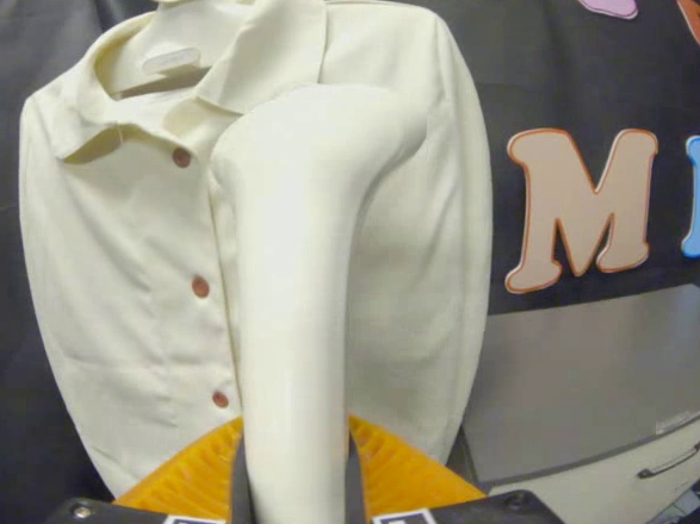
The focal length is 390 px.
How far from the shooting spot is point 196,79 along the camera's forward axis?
0.245m

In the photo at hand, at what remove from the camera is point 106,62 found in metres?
0.240

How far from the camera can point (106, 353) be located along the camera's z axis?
0.872ft

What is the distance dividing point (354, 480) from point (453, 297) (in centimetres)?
17.9

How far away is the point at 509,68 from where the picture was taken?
514 millimetres

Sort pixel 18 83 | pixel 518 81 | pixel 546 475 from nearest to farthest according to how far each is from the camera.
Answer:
pixel 546 475, pixel 18 83, pixel 518 81

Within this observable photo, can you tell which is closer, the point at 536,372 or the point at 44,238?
the point at 44,238

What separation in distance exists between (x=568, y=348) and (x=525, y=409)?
0.449 feet

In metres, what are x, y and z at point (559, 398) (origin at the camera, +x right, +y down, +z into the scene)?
(0.205, 0.147, 0.314)

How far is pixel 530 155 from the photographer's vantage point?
21.54 inches

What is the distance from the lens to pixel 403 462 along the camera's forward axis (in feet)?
0.325

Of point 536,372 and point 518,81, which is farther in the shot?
point 518,81

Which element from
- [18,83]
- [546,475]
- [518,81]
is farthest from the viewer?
[518,81]

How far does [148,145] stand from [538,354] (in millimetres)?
448

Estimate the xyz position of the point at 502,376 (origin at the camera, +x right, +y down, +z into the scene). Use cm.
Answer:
(16.1, 13.5, 37.0)

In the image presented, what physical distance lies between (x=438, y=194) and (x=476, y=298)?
85mm

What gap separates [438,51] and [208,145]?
182 millimetres

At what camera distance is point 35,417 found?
36.8cm

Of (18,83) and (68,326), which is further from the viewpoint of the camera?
(18,83)

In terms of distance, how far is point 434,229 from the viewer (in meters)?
0.243

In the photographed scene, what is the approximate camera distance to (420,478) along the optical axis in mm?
91

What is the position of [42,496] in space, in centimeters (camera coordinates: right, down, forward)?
(-44.2, 41.2, 33.7)

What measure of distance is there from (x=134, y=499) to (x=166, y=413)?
0.778 feet
